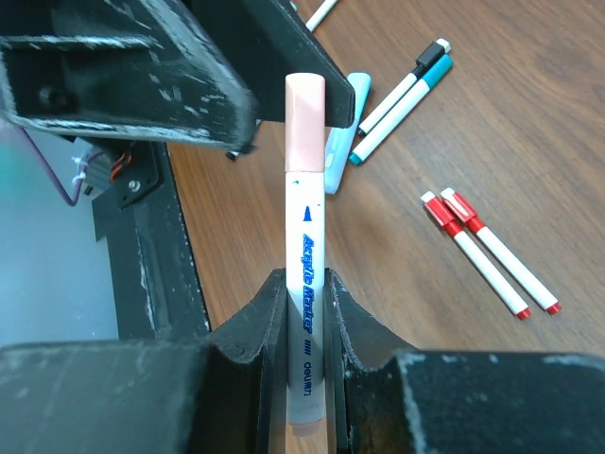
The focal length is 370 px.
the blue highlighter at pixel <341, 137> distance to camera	13.1 inches
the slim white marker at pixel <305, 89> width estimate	0.5 inches
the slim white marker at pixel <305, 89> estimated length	4.4 inches
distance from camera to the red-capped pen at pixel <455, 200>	10.9 inches
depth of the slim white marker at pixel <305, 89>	4.4 inches
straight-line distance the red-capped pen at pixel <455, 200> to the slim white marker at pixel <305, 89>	7.8 inches
